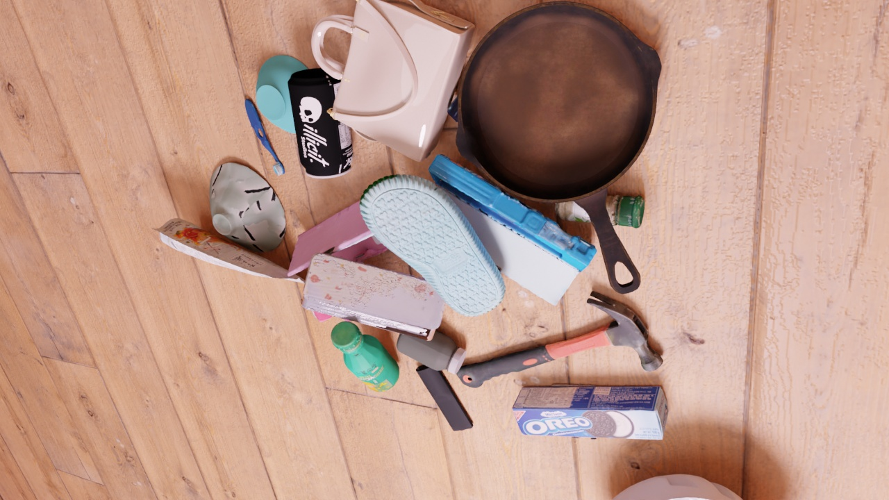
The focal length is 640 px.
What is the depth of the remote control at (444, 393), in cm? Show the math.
Opposite edges: (425, 365), (465, 430)
Actual size across the view ≈ 13.3 cm
Apparent size = √((465 − 425)² + (430 − 365)²) = 76 px
Distance = focal length × actual size ÷ apparent size = 640 × 13.3 ÷ 76 = 112.0 cm
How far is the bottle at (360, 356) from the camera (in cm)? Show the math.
Opposite edges: (334, 325), (394, 385)
Actual size across the view ≈ 13.9 cm
Apparent size = √((394 − 334)² + (385 − 325)²) = 85 px
Distance = focal length × actual size ÷ apparent size = 640 × 13.9 ÷ 85 = 104.7 cm
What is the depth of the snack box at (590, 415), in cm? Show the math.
Opposite edges: (512, 410), (667, 412)
Actual size across the view ≈ 23.7 cm
Apparent size = √((667 − 512)² + (412 − 410)²) = 155 px
Distance = focal length × actual size ÷ apparent size = 640 × 23.7 ÷ 155 = 97.9 cm
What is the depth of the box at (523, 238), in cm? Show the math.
Opposite edges: (428, 167), (587, 266)
Actual size across the view ≈ 26.4 cm
Apparent size = √((587 − 428)² + (266 − 167)²) = 187 px
Distance = focal length × actual size ÷ apparent size = 640 × 26.4 ÷ 187 = 90.4 cm
